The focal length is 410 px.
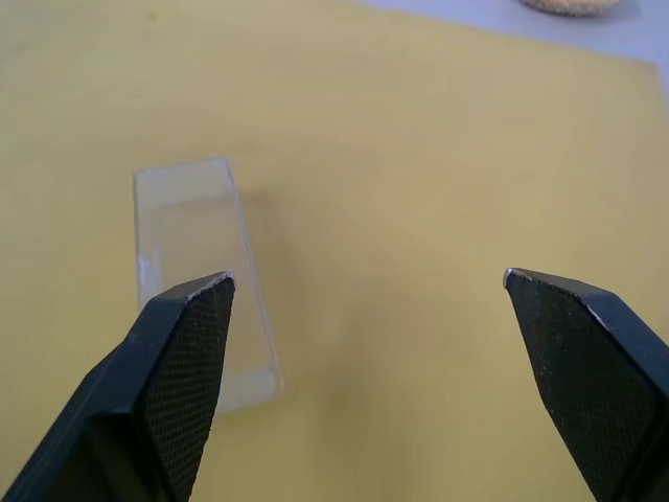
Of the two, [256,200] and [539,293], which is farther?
[256,200]

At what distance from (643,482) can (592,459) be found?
0.01 m

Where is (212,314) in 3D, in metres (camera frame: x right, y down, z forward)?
(-0.026, 0.014, 0.087)

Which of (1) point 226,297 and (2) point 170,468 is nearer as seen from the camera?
(2) point 170,468

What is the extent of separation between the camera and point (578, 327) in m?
0.07

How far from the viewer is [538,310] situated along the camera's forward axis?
0.09 meters

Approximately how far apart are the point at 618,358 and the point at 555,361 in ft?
0.06

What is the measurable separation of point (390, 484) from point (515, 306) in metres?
0.05

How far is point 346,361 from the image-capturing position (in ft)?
0.42

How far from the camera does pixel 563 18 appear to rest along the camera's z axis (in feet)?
1.12

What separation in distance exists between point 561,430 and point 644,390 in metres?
0.03

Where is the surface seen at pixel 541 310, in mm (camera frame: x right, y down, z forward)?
(44, 13, 86)

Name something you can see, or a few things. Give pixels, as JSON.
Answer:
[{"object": "clear cover", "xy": [200, 272]}]

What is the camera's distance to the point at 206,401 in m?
0.08

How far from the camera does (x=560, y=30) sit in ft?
1.08

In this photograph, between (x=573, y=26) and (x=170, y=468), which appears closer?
(x=170, y=468)

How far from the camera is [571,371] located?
7.5 centimetres

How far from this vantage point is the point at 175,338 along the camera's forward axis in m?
0.07
